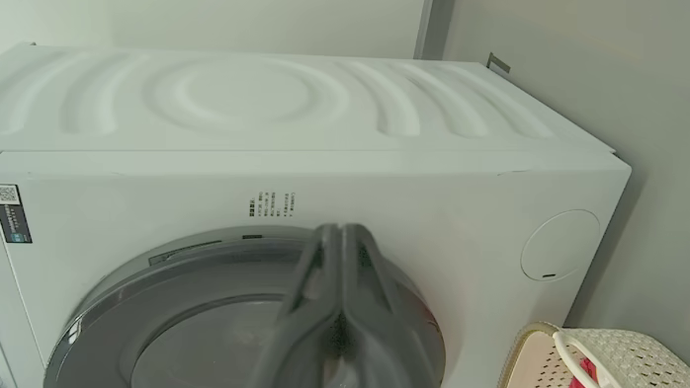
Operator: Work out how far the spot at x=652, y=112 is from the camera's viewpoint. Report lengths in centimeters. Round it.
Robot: 48 centimeters
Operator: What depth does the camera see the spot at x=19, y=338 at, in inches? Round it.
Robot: 16 inches
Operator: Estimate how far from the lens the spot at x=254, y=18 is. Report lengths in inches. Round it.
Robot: 41 inches
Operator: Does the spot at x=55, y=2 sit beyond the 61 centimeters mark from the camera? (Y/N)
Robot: Y
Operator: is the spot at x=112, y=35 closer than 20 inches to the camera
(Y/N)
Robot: N
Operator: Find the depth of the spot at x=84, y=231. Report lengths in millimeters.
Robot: 382 millimeters
